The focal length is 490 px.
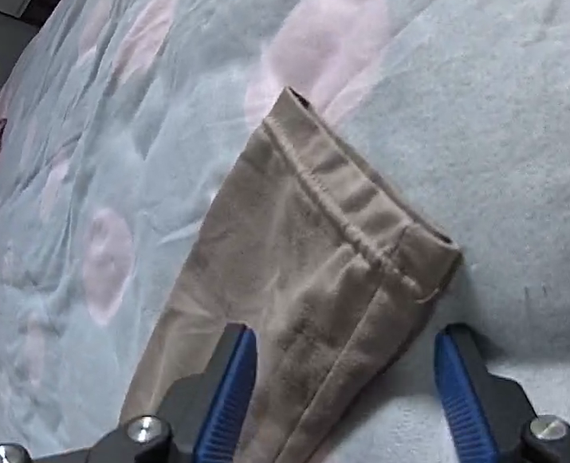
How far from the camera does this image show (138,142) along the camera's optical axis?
268 millimetres

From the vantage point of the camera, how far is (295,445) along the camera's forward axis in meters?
0.135

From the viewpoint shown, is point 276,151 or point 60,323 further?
point 60,323

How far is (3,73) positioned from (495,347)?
150.9cm

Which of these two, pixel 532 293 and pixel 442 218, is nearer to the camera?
pixel 532 293

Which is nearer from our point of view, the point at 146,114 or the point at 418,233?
the point at 418,233

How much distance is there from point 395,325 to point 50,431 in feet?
1.170

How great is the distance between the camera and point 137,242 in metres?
0.246

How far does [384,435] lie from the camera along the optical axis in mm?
120

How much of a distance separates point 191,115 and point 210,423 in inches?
6.55

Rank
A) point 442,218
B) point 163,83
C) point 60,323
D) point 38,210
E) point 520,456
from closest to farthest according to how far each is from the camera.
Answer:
point 520,456 < point 442,218 < point 163,83 < point 60,323 < point 38,210

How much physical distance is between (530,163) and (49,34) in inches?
27.53

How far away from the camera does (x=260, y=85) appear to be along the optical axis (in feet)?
0.607

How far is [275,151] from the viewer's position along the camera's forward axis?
155mm

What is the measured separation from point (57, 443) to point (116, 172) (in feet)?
0.751

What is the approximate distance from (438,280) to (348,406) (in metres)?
0.045

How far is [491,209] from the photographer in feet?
0.352

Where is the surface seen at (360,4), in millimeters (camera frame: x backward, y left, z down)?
(-151, -24, -77)

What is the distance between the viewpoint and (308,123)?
14.6 cm

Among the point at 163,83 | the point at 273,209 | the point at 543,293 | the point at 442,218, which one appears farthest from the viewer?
the point at 163,83

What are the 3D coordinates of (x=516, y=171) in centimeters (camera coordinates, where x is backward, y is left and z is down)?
(-10.4, -5.3, -1.4)

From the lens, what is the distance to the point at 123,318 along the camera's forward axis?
0.249 m

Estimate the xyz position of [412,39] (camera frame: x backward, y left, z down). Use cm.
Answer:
(-13.2, -3.7, -5.6)
